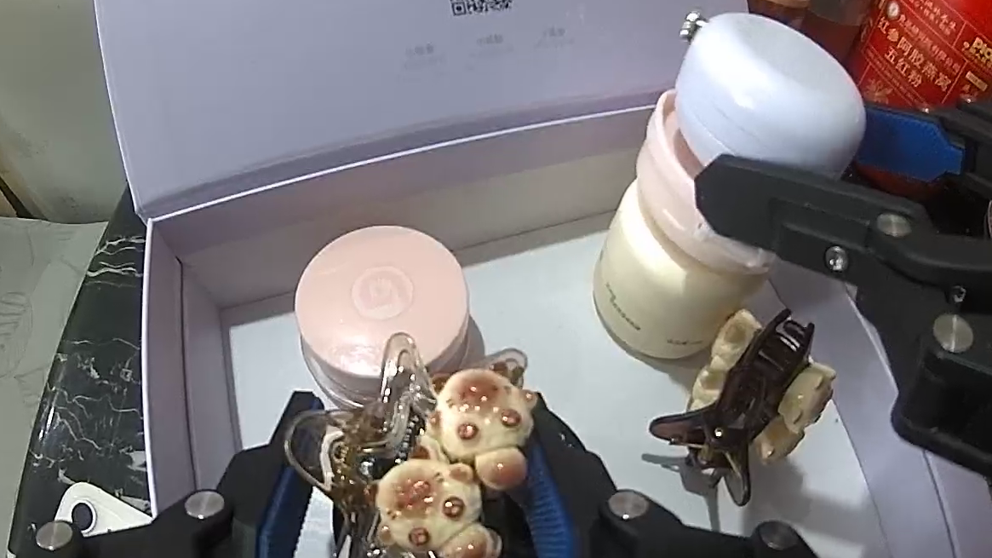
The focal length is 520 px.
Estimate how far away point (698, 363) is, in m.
0.166
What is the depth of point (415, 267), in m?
0.154
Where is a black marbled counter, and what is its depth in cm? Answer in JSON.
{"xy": [94, 348], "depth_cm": 18.2}
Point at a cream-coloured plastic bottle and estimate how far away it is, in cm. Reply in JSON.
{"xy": [655, 297], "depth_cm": 14.3}
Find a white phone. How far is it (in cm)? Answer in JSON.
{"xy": [94, 515], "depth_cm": 13.7}
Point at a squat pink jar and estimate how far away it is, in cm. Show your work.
Position in the image: (381, 307)
Opposite edges: (299, 333), (466, 281)
Span in pixels = √((466 − 299)² + (333 − 281)²) = 175 px
Physical span ≈ 5.0 cm
Depth = focal length × physical span ÷ span in pixels = 520 × 5.0 ÷ 175 = 14.9 cm
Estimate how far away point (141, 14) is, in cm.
12.4
